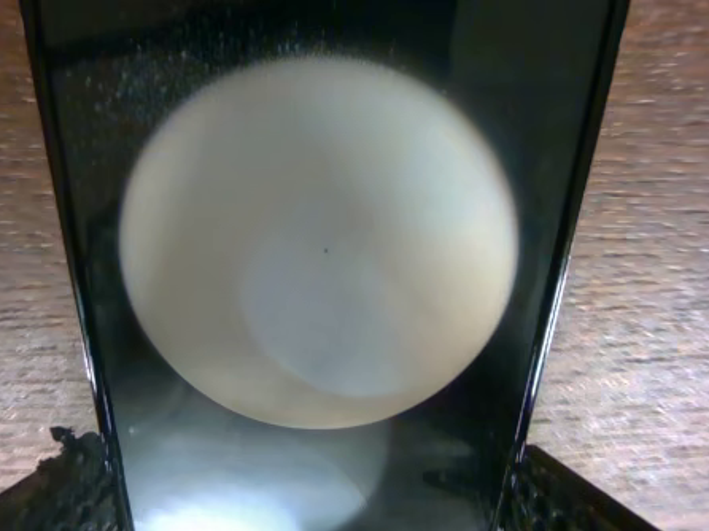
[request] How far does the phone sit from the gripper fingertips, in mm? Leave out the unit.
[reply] 40
